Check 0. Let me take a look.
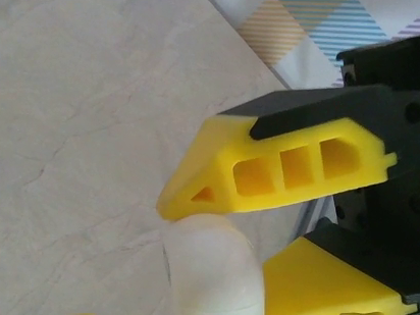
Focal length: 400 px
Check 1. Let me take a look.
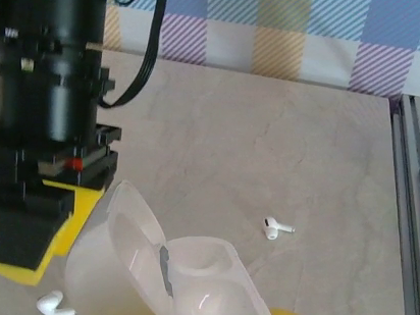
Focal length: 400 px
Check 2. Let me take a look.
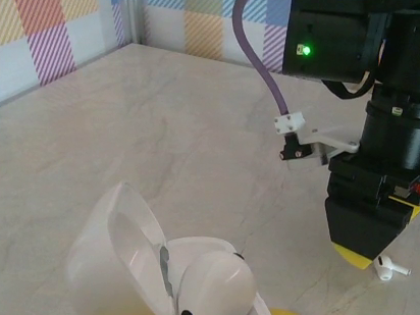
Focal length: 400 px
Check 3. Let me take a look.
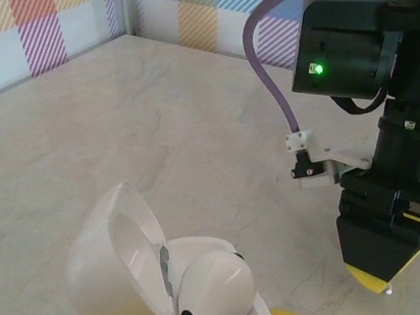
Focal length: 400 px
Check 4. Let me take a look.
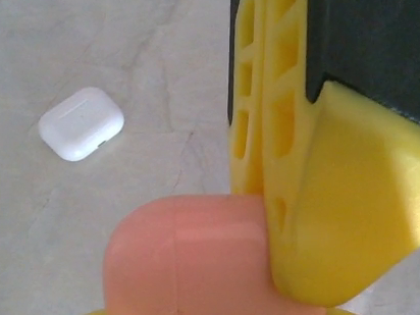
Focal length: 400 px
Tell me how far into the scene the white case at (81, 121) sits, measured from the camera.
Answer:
29.9 centimeters.
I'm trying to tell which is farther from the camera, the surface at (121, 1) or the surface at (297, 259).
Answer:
The surface at (121, 1).
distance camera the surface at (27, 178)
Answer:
29.4 centimeters.
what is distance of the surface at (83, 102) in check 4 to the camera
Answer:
30.7 centimeters.
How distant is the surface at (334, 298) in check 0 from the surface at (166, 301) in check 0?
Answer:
23.9 centimeters.
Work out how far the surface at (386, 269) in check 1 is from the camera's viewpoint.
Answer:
37.0 centimeters.
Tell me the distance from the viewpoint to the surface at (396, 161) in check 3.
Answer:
28.1 centimeters.
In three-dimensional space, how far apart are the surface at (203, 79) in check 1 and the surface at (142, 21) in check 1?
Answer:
18.2 centimeters.
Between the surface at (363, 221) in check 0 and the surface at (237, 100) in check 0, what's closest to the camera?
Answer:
The surface at (363, 221) in check 0.
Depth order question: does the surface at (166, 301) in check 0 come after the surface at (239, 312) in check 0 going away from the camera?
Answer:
Yes.
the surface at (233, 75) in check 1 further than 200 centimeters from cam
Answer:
No.
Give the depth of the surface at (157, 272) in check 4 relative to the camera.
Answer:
6.7 centimeters.
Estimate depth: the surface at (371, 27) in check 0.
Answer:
61.0 centimeters.
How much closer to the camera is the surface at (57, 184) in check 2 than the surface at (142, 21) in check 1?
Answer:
29.7 centimeters.
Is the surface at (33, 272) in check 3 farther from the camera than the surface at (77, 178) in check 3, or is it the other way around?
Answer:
The surface at (77, 178) in check 3.
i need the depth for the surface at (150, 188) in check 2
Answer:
46.6 centimeters.
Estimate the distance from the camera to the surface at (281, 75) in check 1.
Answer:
73.2 centimeters.
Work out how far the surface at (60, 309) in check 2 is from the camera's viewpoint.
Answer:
33.1 centimeters.
